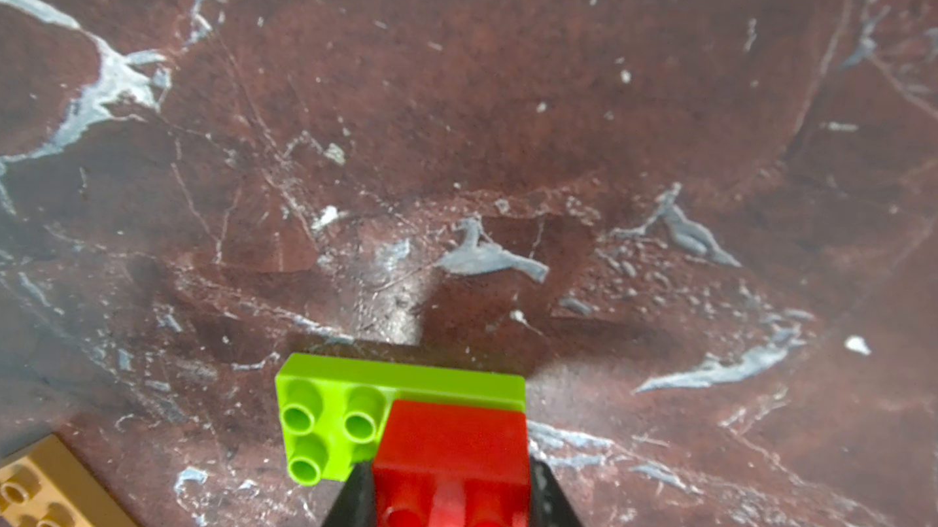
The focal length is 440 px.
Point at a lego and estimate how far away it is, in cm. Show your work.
Location: (337, 395)
Endpoints: (281, 422), (524, 392)
Size in the image = sqrt((524 - 281)^2 + (422 - 392)^2) = 245 px
Actual size ≈ 6.2 cm
Depth = focal length * actual size / size in the image = 440 * 6.2 / 245 = 11.1 cm
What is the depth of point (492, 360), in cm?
11.4
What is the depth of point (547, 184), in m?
0.10
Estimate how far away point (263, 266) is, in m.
0.11
